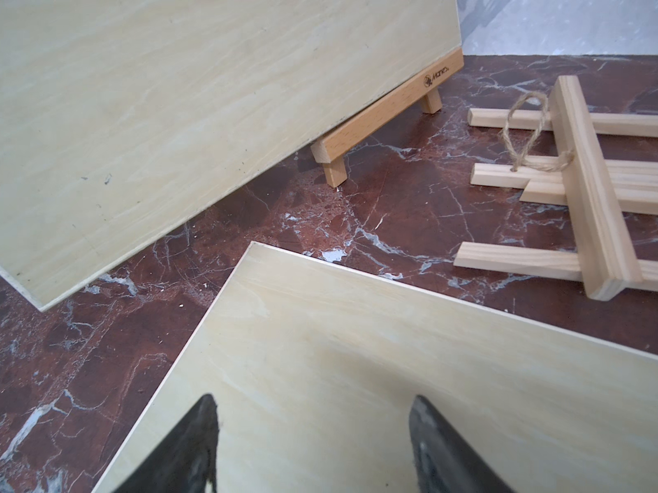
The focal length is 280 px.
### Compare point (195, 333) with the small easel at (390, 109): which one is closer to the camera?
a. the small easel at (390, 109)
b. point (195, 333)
b.

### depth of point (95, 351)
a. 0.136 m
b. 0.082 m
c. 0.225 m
c.

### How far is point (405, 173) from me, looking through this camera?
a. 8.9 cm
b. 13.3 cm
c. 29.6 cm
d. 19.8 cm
c.

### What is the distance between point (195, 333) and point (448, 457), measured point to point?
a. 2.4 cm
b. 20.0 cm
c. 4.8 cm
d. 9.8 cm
b.

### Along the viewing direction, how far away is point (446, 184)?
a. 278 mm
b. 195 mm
a.

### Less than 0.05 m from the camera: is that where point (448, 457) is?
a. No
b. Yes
a.

